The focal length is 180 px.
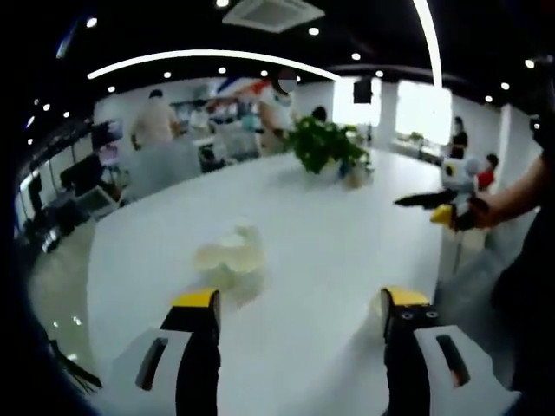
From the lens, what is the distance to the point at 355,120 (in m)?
5.159

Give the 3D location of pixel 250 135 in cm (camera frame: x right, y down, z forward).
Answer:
(-71.6, -119.3, 259.8)

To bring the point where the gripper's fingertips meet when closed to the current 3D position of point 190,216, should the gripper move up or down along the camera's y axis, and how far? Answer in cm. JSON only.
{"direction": "up", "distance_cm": 4.1}

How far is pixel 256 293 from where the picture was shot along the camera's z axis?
34.2 cm

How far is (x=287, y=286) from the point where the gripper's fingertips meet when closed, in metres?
0.258

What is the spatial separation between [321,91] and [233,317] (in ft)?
22.631

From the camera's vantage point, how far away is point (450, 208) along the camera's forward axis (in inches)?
8.76

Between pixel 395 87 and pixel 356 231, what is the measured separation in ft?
19.011

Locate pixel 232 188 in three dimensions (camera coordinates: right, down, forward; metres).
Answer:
(-0.295, -0.115, 0.813)

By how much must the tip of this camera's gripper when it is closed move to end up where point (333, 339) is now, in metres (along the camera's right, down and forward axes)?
(0.064, 0.162, 0.132)

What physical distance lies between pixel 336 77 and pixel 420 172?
548.7 cm

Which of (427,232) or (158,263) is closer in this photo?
(158,263)

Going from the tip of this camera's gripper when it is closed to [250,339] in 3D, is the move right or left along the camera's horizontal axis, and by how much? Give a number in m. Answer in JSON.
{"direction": "left", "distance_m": 0.076}

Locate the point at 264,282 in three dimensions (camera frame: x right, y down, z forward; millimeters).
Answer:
(-69, 145, 369)

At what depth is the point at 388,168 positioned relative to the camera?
1160mm

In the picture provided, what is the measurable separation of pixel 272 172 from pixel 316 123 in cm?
36.7

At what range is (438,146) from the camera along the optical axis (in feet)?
12.391

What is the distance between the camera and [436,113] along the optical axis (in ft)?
11.303

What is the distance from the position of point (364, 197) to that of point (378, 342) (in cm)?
59.4

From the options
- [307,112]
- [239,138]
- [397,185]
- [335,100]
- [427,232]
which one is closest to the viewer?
[427,232]

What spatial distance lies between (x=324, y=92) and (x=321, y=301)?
6.741m

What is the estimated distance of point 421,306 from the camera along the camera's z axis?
0.076m

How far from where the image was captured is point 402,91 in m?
3.863

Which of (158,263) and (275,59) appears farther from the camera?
(275,59)

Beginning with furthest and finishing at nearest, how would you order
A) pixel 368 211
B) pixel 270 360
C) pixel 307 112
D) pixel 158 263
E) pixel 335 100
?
pixel 307 112 > pixel 335 100 > pixel 368 211 > pixel 158 263 > pixel 270 360

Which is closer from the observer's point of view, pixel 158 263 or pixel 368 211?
pixel 158 263

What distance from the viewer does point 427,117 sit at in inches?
145.38
